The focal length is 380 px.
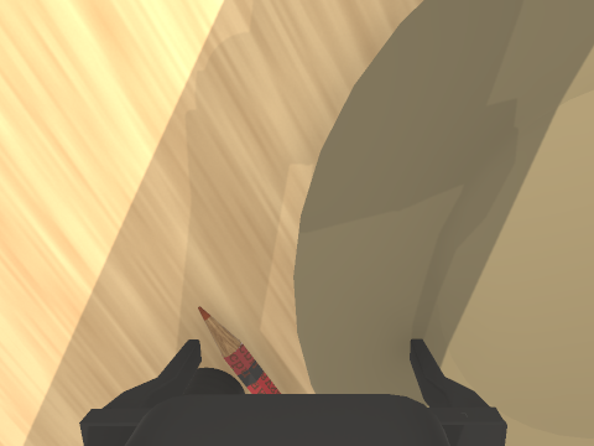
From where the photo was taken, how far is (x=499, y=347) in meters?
0.147

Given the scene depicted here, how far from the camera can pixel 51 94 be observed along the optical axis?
0.140 m

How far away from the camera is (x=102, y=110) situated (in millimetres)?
140

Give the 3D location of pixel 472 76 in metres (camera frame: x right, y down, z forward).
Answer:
(0.056, -0.047, 0.116)

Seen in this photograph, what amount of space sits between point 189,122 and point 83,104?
0.122 feet

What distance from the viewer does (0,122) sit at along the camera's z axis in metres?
0.144

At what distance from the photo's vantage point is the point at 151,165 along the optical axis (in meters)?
0.144

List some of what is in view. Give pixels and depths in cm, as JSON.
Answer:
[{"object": "pencil", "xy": [239, 358], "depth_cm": 15.1}, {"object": "plate", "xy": [531, 219], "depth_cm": 13.3}]

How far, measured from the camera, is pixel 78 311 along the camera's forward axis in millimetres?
162

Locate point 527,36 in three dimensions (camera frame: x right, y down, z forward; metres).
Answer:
(0.072, -0.058, 0.112)

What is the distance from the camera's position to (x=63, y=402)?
6.84 inches

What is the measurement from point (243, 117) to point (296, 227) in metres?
0.044

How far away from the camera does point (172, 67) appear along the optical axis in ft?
0.441
